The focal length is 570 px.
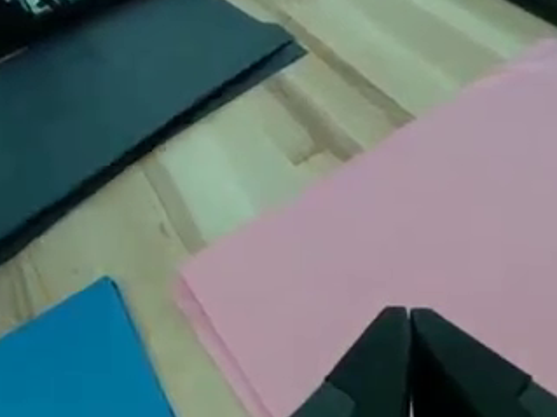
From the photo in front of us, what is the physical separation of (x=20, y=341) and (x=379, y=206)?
0.224 metres

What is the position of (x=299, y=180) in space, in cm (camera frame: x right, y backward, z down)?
(1.5, -37.6, -1.8)

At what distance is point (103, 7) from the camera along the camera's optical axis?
0.603 metres

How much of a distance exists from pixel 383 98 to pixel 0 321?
28.6cm

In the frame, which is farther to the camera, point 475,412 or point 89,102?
point 89,102

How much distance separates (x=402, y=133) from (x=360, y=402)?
328 millimetres

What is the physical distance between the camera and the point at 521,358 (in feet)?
0.836

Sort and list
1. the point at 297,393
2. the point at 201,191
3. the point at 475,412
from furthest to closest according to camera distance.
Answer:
1. the point at 201,191
2. the point at 297,393
3. the point at 475,412

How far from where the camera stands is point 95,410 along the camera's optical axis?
30.4 cm

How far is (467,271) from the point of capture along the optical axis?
0.294 meters

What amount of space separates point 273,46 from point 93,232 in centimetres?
21.1

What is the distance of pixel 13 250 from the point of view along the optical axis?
40.3cm

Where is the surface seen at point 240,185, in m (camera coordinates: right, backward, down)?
(-0.024, -0.387, -0.014)

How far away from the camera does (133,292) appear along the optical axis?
351 millimetres

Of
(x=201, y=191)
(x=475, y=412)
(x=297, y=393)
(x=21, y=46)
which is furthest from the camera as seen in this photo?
(x=21, y=46)

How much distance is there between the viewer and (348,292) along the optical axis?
30.7 cm

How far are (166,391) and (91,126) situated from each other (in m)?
0.250

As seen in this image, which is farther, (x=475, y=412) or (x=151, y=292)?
(x=151, y=292)

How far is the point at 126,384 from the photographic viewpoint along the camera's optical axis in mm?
309

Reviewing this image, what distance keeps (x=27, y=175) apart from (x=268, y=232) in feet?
0.685

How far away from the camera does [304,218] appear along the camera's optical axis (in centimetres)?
35.0

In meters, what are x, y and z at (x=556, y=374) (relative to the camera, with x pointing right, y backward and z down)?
(0.129, -0.245, 0.077)

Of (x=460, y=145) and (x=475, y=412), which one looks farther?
(x=460, y=145)
